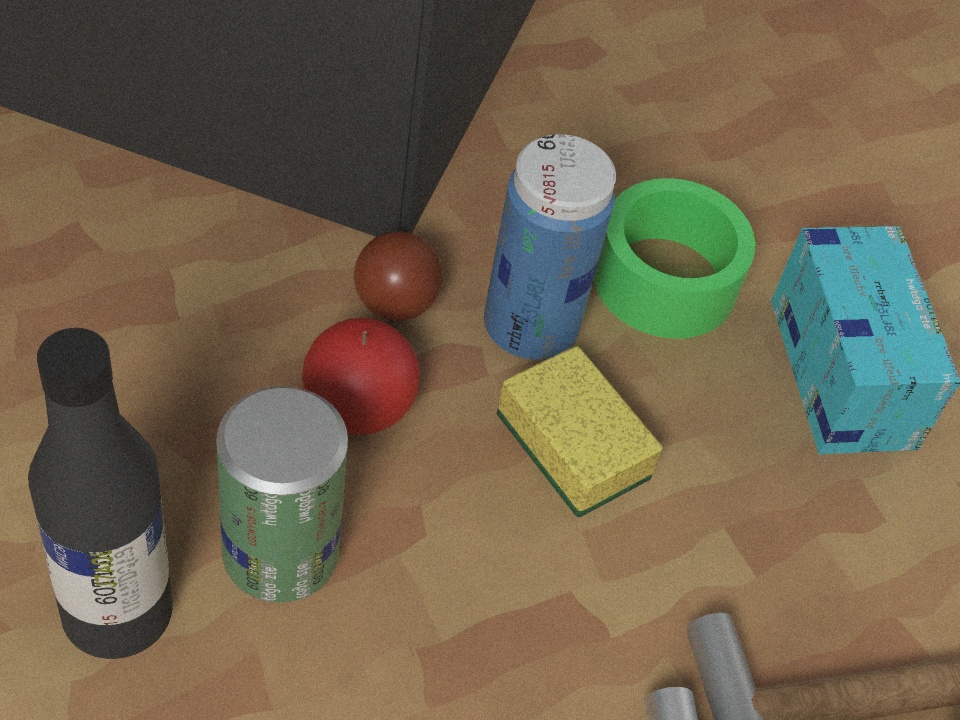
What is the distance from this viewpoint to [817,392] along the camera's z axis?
0.926 meters

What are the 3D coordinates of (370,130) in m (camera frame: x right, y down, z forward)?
(-0.068, -0.143, 0.921)

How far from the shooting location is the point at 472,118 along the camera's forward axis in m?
1.073

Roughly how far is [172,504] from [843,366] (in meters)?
0.405

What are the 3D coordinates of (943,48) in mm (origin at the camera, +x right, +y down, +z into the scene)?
(372, -250, 1185)

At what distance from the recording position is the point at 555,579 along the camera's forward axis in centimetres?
85.3

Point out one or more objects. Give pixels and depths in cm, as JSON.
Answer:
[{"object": "box", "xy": [863, 340], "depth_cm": 89.0}, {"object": "can", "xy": [281, 492], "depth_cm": 72.9}]

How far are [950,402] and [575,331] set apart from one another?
0.253 m

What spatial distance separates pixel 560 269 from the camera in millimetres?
870

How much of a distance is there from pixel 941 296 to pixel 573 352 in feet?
0.944

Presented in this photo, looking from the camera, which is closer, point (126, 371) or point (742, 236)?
point (126, 371)

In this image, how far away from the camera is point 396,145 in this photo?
923 mm

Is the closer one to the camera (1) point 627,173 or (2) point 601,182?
(2) point 601,182

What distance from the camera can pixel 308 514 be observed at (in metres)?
0.752

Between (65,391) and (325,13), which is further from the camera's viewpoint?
(325,13)

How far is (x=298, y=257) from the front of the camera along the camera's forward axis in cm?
97.6

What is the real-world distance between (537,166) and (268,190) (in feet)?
0.763

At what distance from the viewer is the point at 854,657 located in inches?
33.26
